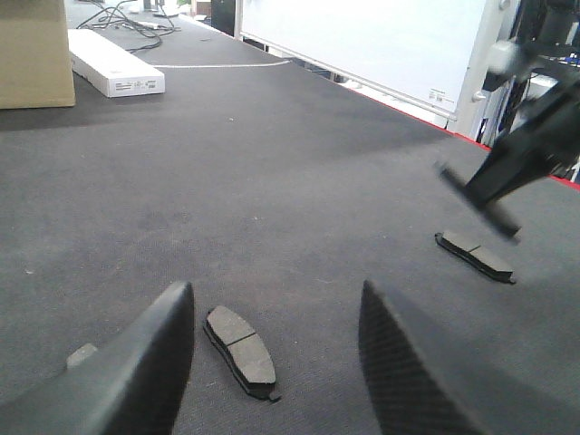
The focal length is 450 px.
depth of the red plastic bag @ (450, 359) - not found
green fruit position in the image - not visible
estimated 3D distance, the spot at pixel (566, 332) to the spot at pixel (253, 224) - 38 centimeters
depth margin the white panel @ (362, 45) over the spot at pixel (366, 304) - 121 centimeters
